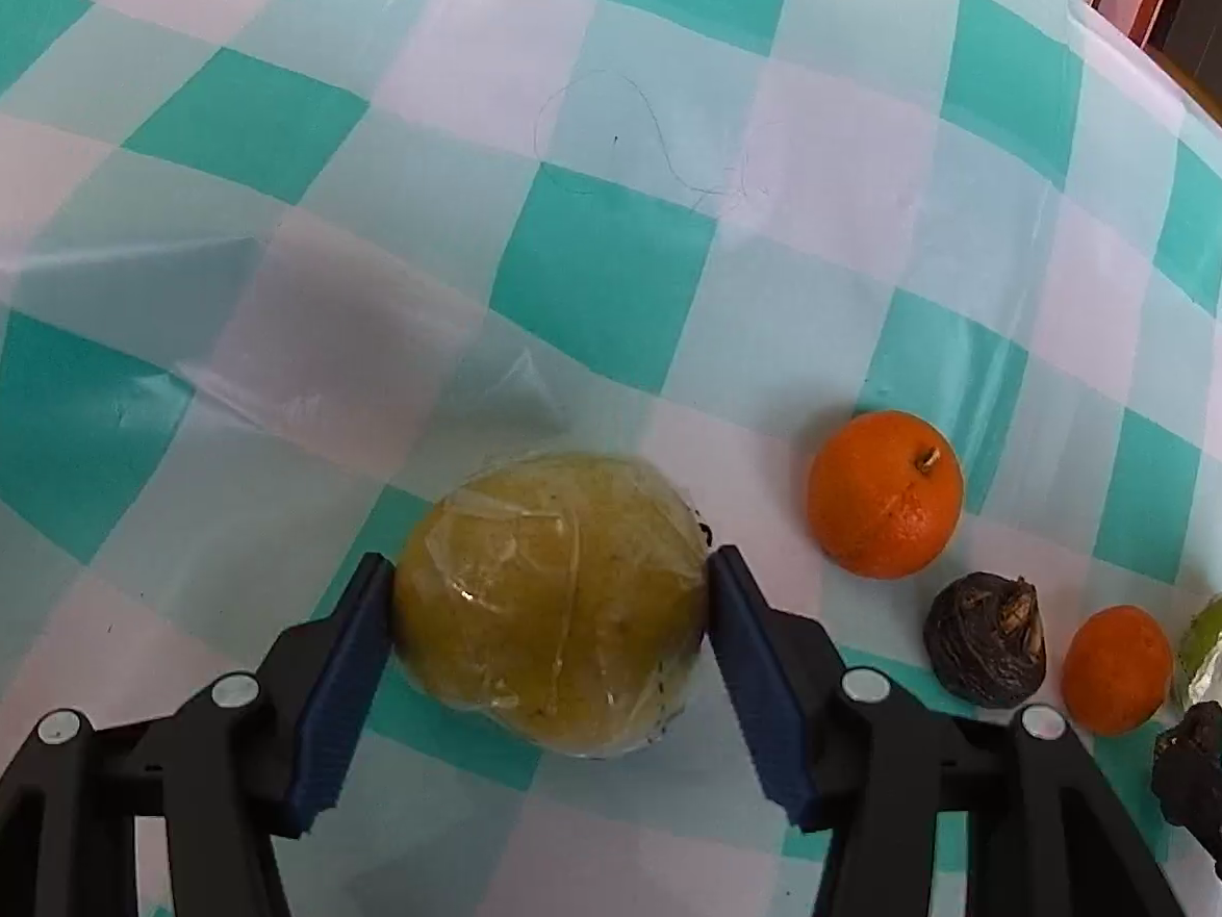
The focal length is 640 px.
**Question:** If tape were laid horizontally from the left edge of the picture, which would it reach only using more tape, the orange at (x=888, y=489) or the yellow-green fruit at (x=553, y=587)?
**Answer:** The orange

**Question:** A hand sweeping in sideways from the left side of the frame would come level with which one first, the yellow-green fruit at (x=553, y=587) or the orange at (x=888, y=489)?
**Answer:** The yellow-green fruit

